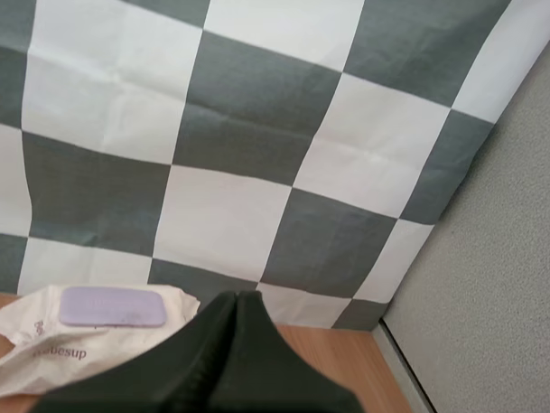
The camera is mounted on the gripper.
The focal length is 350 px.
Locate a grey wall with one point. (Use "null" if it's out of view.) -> (504,261)
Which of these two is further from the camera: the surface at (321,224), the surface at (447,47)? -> The surface at (321,224)
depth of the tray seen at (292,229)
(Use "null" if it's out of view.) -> null
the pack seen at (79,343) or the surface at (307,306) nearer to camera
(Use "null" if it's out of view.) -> The pack seen at (79,343)
